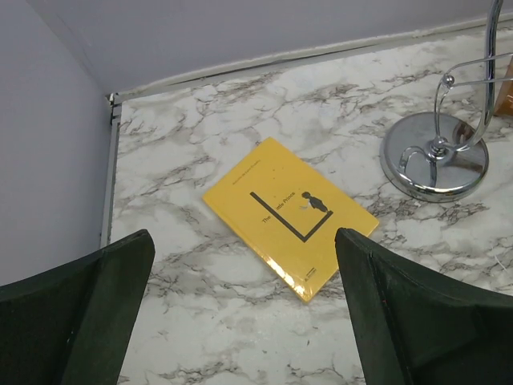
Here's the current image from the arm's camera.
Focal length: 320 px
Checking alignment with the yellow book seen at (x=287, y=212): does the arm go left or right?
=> right
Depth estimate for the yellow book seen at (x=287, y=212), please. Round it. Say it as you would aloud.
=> forty-five centimetres
